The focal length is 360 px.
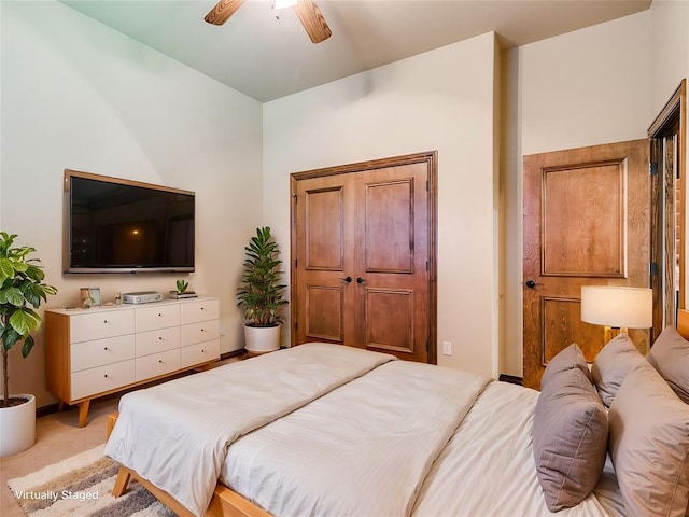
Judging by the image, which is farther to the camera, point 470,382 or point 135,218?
point 135,218

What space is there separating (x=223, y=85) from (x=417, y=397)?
3.95 metres

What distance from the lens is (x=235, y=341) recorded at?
432 cm

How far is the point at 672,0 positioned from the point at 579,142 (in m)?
1.03

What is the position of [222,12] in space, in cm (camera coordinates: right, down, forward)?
(-80, -160, 237)

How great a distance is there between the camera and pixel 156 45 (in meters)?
3.36

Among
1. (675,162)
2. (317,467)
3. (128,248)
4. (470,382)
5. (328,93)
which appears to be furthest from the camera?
(328,93)

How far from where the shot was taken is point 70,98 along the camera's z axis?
9.39 ft

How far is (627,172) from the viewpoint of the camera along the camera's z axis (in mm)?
2877

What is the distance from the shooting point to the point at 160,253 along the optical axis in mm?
3418

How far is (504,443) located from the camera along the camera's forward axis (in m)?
1.27

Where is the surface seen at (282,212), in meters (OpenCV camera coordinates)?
(-0.76, -0.56, 4.48)

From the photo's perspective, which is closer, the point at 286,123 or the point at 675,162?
the point at 675,162

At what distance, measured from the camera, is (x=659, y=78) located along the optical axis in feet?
8.51

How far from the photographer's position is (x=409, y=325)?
142 inches

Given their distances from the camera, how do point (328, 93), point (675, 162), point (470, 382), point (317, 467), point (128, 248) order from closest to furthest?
point (317, 467) → point (470, 382) → point (675, 162) → point (128, 248) → point (328, 93)

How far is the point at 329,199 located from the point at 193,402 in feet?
9.51

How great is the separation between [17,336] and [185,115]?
8.16ft

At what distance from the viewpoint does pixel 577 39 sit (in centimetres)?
310

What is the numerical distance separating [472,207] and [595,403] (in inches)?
95.2

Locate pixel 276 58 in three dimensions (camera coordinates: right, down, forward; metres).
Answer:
(-0.67, -1.96, 3.57)

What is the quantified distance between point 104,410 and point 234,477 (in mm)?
2185

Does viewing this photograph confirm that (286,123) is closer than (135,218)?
No
